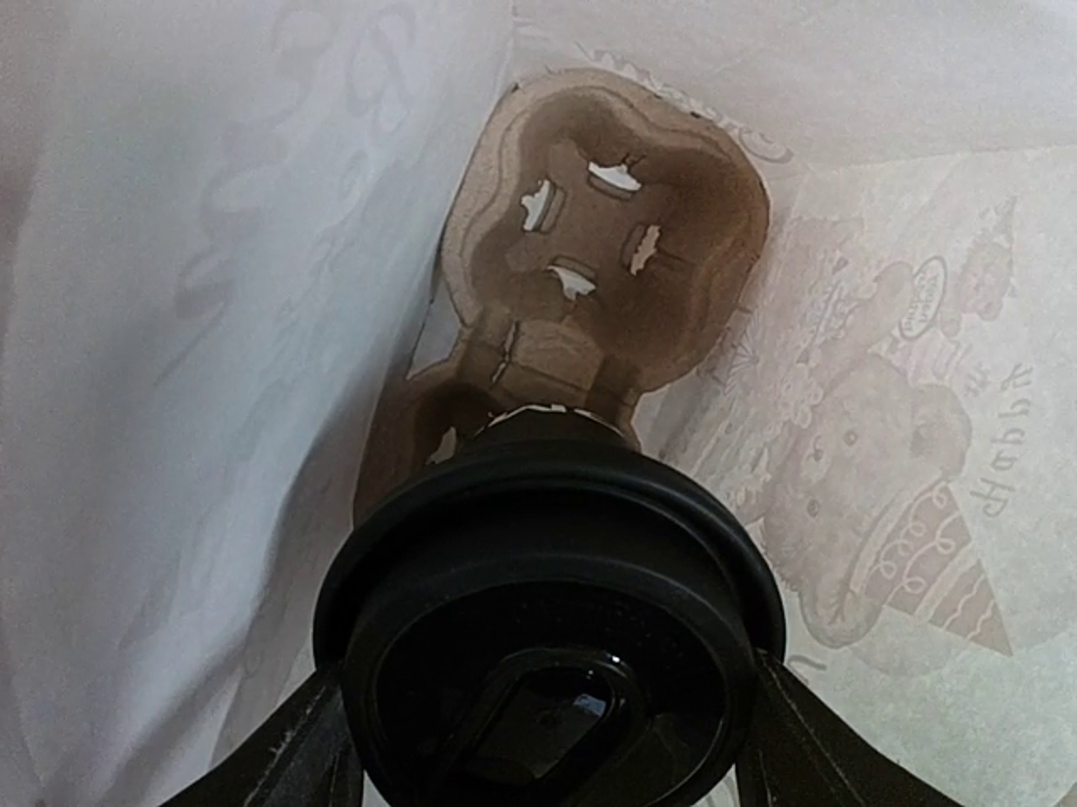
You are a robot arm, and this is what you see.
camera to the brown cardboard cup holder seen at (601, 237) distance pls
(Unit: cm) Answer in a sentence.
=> In camera coordinates, the brown cardboard cup holder seen at (601, 237) has a depth of 18.8 cm.
